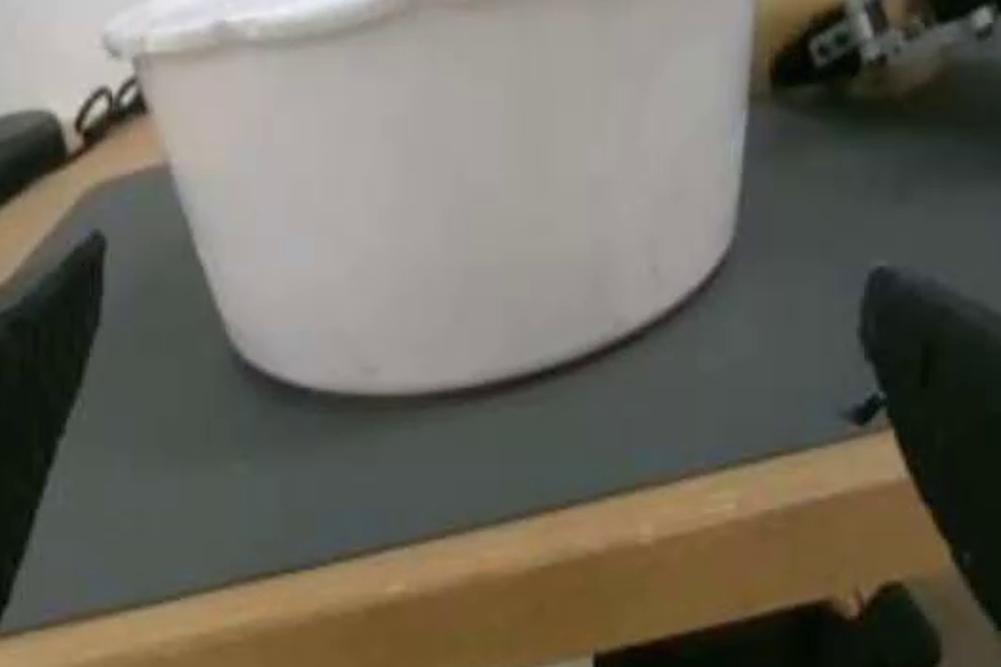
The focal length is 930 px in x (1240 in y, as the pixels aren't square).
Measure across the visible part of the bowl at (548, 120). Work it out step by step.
Real size ≈ 17.9 cm
Edges: (191, 227), (750, 61)
Apparent size = √((750 − 191)² + (227 − 61)²) = 583 px
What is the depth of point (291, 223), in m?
0.261
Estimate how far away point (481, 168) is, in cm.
24.7
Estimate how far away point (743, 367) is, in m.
0.263
